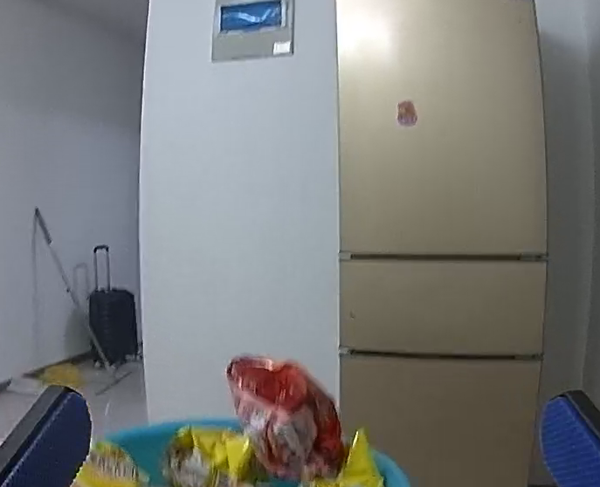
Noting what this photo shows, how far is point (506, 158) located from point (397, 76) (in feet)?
1.088

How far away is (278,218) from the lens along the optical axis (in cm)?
191.5

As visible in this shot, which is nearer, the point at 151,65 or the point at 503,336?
the point at 503,336

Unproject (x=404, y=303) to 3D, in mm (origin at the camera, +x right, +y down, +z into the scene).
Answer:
(255, 146, 1294)

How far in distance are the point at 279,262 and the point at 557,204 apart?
0.989 m

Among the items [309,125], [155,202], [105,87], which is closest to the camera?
[309,125]

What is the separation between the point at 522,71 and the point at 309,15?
3.025 feet

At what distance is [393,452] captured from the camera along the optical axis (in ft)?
4.326

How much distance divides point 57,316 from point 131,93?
5.685ft

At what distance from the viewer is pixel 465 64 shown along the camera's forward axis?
1212 millimetres

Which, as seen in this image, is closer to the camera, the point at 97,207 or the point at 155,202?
the point at 155,202

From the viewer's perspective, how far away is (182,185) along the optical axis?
201.4cm

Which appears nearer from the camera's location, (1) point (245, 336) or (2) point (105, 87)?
(1) point (245, 336)

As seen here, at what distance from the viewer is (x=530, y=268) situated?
1.197 m

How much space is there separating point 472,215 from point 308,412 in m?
0.930

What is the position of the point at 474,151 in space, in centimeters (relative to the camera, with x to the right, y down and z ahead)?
(41.5, -21.9, 122.2)

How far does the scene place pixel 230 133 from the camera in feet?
6.379

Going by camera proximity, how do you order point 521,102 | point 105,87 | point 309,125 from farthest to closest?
point 105,87
point 309,125
point 521,102

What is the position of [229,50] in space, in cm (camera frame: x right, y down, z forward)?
(-26.8, -72.5, 192.2)

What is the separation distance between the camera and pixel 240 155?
194.0 cm

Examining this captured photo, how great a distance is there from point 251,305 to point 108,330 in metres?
1.742

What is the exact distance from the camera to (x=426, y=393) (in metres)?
1.282

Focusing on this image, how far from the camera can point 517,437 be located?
47.94 inches
